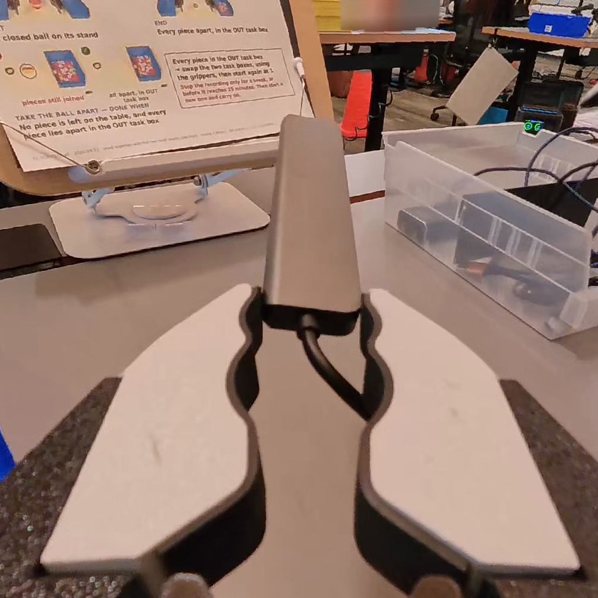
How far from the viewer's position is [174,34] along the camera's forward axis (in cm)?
44.6

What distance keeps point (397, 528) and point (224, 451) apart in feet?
0.10

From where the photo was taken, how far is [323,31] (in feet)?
6.37

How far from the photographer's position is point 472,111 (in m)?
3.41

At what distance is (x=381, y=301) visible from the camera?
11.8 cm

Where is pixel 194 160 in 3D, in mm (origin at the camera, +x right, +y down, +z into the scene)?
(-91, -120, 439)

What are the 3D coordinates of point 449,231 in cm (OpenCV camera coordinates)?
(15.3, -6.6, 48.3)

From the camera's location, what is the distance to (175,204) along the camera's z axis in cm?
59.1

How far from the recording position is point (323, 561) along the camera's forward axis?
0.763ft

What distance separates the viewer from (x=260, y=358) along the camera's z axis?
36.7 cm

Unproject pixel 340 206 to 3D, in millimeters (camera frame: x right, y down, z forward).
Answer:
(15, -32, 171)

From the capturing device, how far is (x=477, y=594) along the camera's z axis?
2.35 inches

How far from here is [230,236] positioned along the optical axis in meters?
0.55
